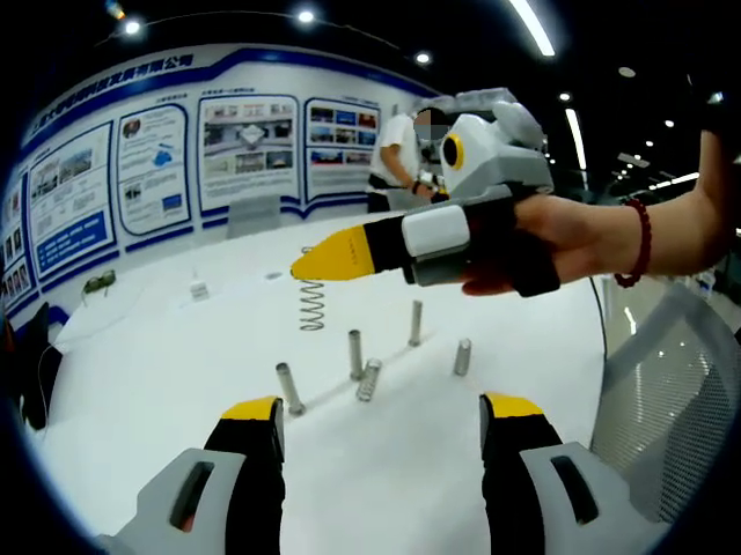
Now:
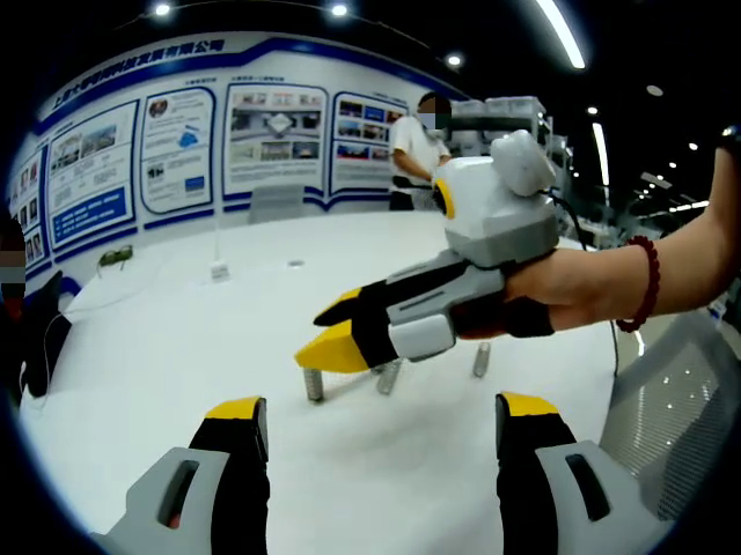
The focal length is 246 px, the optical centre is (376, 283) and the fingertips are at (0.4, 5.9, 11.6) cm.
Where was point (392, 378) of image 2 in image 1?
[372, 384]
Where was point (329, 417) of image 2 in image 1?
[313, 426]
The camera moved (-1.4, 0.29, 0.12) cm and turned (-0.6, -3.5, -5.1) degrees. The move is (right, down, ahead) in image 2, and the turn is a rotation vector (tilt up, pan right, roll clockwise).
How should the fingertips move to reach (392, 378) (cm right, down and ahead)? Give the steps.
Same point in image 1: (372, 384)
Lens distortion: too large to triangulate
Depth by eye ≈ 23.7 cm
Right of the camera ≈ 1.6 cm
Down from the camera ≈ 9.6 cm
From the fingertips = (right, down, depth) − fingertips = (1.6, 9.6, 23.7) − (0.4, 5.9, 11.6) = (1.2, 3.7, 12.1) cm
Between the fingers? no
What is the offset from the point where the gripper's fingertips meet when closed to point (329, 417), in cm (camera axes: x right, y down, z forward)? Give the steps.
Same point in image 1: (313, 426)
Lens distortion: too large to triangulate
Depth by eye ≈ 19.1 cm
Right of the camera ≈ -4.2 cm
Down from the camera ≈ 11.9 cm
From the fingertips = (right, down, depth) − fingertips = (-4.2, 11.9, 19.1) − (0.4, 5.9, 11.6) = (-4.6, 6.0, 7.5) cm
Between the fingers? no
